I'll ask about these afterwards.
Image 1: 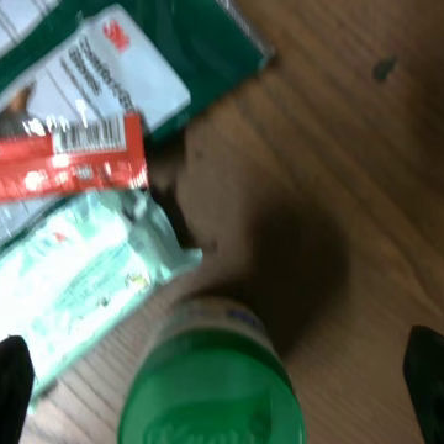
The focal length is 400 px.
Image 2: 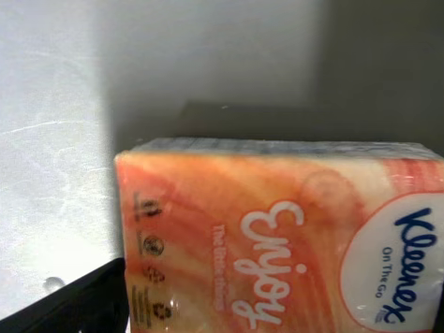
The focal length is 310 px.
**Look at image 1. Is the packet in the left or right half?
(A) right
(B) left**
B

